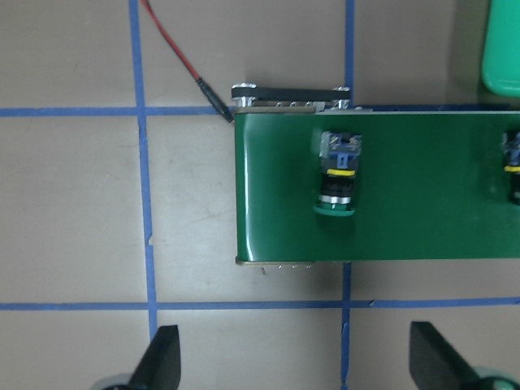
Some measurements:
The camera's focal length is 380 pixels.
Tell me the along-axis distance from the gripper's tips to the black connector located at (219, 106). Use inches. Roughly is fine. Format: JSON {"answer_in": 11}
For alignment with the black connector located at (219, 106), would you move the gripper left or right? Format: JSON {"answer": "left"}
